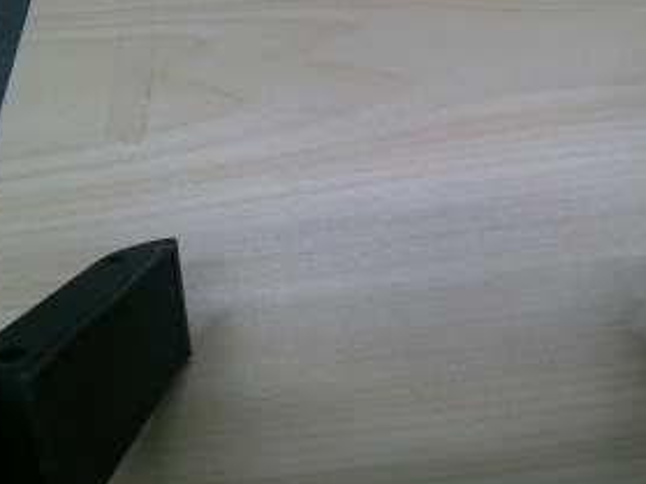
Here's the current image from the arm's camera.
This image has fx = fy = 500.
<question>Give me the depth of the spot at pixel (191, 302). (Unit: centimeters)</question>
<answer>approximately 10.9 centimeters</answer>
<question>Given 5 centimeters, is the spot at pixel (149, 262) nearer the camera than that? (yes/no)</question>
<answer>no</answer>
<question>Which is closer to the camera if you compare the spot at pixel (334, 84) and the spot at pixel (510, 436)?</question>
<answer>the spot at pixel (510, 436)</answer>
<question>Roughly how far is the spot at pixel (191, 302) from the spot at pixel (255, 401) in the actual scene (centimeters)?</question>
<answer>approximately 2.5 centimeters</answer>
